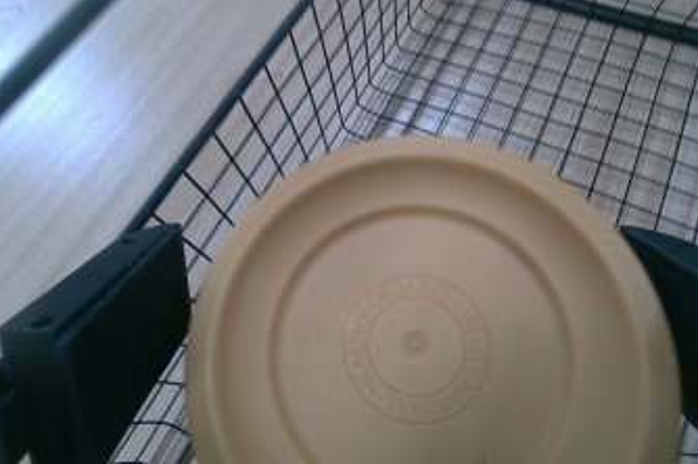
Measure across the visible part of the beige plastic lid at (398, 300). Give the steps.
Actual size ≈ 7.1 cm
Endpoints: (199, 300), (657, 300)
Size in the image = 657 − 199 = 458 px
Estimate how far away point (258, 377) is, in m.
0.078
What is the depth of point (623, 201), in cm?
17.4
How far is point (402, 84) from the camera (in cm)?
20.9
